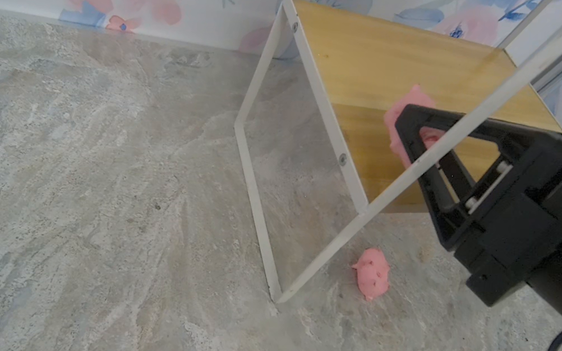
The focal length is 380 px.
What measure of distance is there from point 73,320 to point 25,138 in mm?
168

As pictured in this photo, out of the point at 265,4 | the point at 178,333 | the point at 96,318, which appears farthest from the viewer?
the point at 265,4

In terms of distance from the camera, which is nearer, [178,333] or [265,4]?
[178,333]

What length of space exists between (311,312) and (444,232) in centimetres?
20.0

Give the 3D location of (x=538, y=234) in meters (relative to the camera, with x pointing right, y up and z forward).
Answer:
(0.101, -0.022, 0.157)

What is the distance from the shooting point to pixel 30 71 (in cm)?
37.2

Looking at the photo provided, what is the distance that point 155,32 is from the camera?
0.494 metres

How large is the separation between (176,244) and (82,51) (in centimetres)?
24.2

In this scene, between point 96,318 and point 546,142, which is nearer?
point 546,142

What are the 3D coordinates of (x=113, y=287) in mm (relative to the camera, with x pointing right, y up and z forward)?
(-139, -87, 299)

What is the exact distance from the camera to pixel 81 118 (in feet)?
1.210

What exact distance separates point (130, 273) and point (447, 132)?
259 millimetres

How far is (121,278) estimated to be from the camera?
305mm

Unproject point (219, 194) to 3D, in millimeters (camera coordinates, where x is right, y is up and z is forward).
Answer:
(-66, -19, 392)

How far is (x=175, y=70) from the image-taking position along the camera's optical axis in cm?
45.8

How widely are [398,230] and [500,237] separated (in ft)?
1.025

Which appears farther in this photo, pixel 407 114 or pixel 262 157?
pixel 262 157

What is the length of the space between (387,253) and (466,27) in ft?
1.358

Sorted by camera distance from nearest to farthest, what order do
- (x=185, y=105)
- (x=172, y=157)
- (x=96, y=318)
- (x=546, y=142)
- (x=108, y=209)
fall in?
(x=546, y=142), (x=96, y=318), (x=108, y=209), (x=172, y=157), (x=185, y=105)

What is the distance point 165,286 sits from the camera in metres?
0.317

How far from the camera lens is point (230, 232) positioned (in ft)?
1.226

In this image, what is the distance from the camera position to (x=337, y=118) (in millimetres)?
271

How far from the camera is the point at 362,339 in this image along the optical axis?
375mm
